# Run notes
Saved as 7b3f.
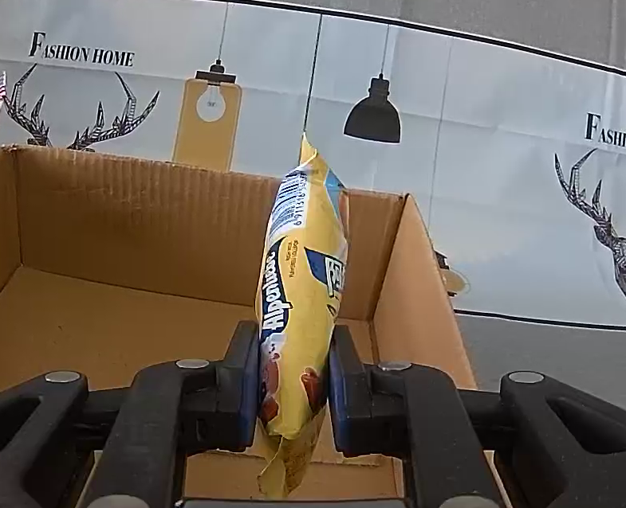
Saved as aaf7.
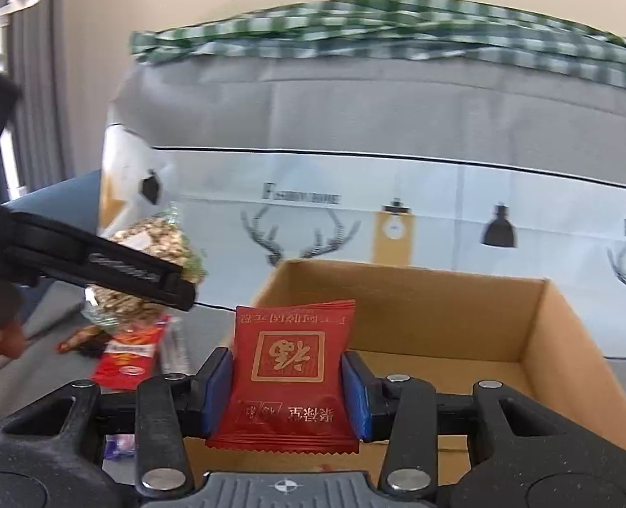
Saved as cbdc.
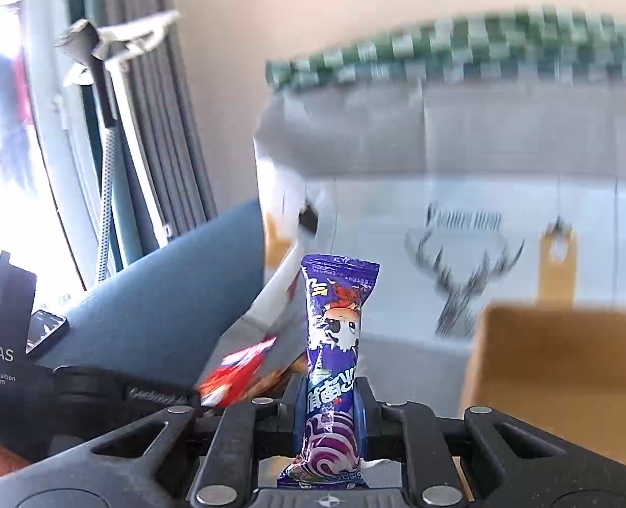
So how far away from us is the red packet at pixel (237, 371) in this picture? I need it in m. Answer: Around 0.291 metres.
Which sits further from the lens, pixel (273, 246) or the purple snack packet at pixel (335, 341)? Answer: Pixel (273, 246).
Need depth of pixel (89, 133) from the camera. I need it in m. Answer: Around 0.822 metres.
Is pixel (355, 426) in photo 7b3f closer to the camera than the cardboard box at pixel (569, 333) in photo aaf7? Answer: Yes.
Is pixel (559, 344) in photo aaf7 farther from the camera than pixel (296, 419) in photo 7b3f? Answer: Yes.
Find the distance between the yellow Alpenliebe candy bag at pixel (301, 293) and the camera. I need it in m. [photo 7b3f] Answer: Around 0.133 metres.
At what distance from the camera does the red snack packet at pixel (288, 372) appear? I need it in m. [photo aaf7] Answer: Around 0.125 metres.
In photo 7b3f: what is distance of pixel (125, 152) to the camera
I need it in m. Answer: Around 0.588 metres.
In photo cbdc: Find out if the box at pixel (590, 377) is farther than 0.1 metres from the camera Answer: Yes.
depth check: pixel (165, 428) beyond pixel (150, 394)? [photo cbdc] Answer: No.
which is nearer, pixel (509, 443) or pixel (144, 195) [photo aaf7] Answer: Pixel (509, 443).
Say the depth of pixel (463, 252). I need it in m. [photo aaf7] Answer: Around 0.607 metres.
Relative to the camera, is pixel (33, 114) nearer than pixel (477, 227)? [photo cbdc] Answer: No.
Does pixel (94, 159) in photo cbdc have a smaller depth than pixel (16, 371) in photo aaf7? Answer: No.
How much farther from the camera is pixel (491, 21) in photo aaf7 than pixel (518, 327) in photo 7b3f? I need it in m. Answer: 0.086 metres.
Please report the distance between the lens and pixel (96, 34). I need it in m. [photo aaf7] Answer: Around 0.876 metres.
